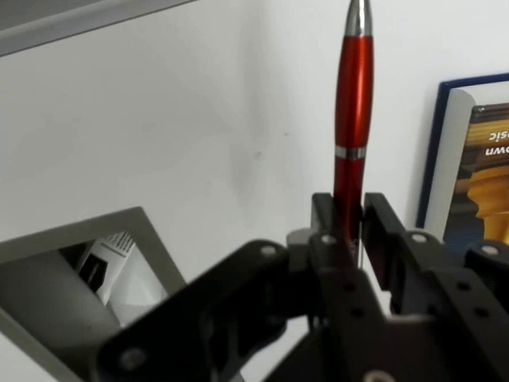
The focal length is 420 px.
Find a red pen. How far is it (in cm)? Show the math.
Position in the image: (355, 64)
Edges: (335, 122), (369, 124)
Apparent size = √((369 − 335)² + (124 − 122)²) = 34 px
Physical size ≈ 1.3 cm
Distance from the camera = focal length × physical size ÷ apparent size = 420 × 1.3 ÷ 34 = 16.1 cm
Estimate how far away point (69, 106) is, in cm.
25.0
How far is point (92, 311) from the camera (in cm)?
45.8
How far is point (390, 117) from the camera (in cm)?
27.8
